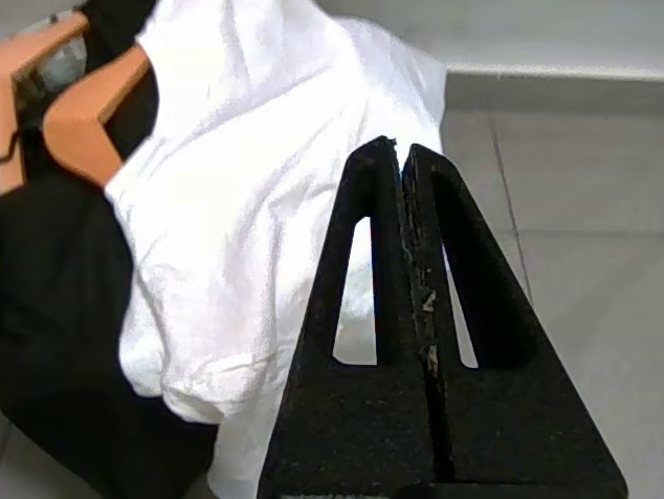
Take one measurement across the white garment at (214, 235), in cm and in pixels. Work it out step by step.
Physical size ≈ 30.0 cm
Endpoints: (135, 387), (329, 17)
Size in pixels = √((329 − 135)² + (387 − 17)²) = 418 px
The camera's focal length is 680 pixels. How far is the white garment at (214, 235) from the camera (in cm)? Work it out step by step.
Distance from the camera = focal length × physical size / size in pixels = 680 × 30.0 / 418 = 48.8 cm
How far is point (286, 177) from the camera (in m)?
0.448
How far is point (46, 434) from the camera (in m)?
0.442
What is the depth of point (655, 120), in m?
1.062
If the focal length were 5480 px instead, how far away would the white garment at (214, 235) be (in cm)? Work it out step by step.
Distance from the camera = focal length × physical size / size in pixels = 5480 × 30.0 / 418 = 393.3 cm
